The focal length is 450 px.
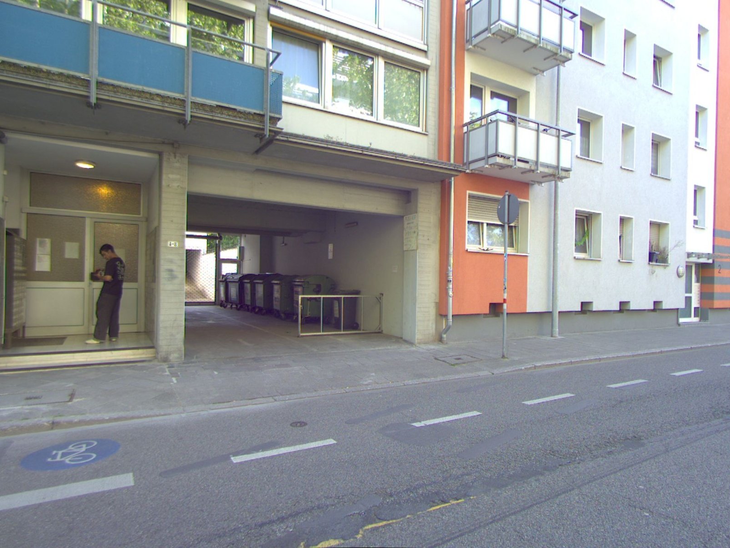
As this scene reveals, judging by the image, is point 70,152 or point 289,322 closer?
point 70,152

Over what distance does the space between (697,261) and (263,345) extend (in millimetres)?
16821

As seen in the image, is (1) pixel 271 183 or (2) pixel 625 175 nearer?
(1) pixel 271 183

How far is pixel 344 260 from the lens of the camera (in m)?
13.3

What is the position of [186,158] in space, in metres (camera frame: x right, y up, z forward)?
(-3.21, 1.99, 8.11)

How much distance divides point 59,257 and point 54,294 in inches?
27.4

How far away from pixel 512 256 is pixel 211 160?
24.5 ft

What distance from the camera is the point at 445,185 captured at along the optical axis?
10.2 metres

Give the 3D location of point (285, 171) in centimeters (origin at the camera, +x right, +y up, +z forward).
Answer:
(-160, 198, 909)

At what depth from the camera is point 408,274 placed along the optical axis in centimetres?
1025

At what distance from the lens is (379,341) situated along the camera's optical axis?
9.74m

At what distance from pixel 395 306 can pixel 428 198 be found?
2.60 metres

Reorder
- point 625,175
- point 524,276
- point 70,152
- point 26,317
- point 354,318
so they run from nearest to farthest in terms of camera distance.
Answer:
point 70,152
point 26,317
point 524,276
point 354,318
point 625,175

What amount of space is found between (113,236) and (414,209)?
20.9ft

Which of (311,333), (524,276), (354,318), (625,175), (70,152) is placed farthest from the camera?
(625,175)

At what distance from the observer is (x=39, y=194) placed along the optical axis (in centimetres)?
862

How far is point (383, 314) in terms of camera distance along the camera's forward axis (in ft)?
37.5

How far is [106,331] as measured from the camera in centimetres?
815

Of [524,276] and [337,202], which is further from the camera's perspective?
[524,276]

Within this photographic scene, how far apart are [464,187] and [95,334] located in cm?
810

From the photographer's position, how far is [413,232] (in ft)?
33.2

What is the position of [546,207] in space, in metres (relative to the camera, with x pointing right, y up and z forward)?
(4.88, 1.71, 12.04)

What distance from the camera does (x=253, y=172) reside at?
8800 millimetres
